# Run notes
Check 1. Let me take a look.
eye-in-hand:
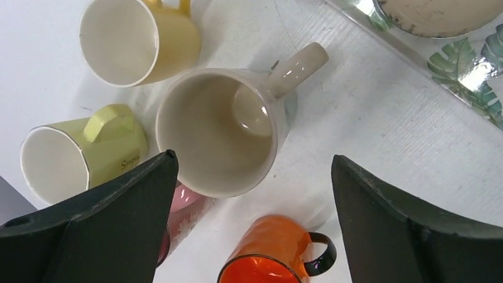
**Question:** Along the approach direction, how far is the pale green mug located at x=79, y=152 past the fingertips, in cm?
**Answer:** ~9.0 cm

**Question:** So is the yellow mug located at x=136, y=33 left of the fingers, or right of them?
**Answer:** left

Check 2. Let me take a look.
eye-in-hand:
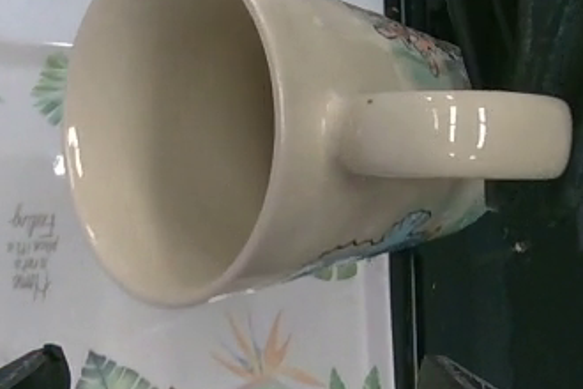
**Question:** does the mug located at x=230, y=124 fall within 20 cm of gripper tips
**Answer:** yes

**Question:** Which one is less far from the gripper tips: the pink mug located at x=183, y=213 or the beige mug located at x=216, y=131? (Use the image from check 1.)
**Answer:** the beige mug

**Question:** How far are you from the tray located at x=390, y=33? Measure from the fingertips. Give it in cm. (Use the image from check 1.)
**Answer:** ~22.2 cm

